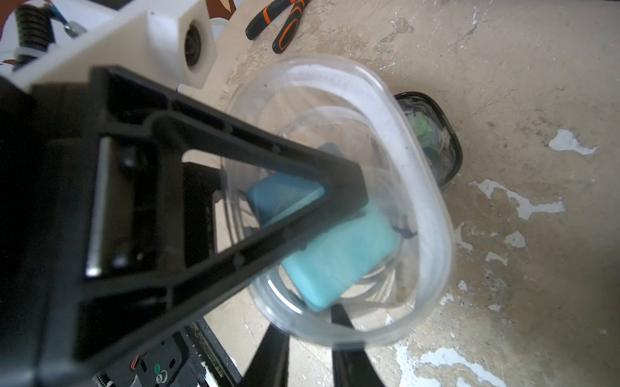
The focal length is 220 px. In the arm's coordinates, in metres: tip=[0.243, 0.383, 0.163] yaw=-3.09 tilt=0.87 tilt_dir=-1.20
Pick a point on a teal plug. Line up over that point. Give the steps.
Teal plug: pixel (339, 261)
Spot straight below the gripper: (361, 294)
Gap right in the picture ~ 0.019 m (measured in the arm's xy plane; from this camera angle, the point appears left of the landing spot)
Gap up in the picture ~ 0.020 m
Picture right, in the arm's axes = (cos(yaw), sin(yaw)) = (cos(-3.09), sin(-3.09)) = (-0.999, -0.052)
Picture up, in the arm's axes = (-sin(yaw), cos(yaw)) = (0.052, -0.999)
Move = gap right * picture right + gap up * picture up = 0.019 * (-0.999, -0.052) + 0.020 * (0.052, -0.999) = (-0.018, -0.021) m
Target = tip + move = (0.243, 0.383) + (-0.018, -0.021) = (0.225, 0.362) m
Length of the move = sqrt((-0.018)**2 + (-0.021)**2) = 0.028 m
Lined up already (within 0.02 m)? 0.028 >= 0.02, so no
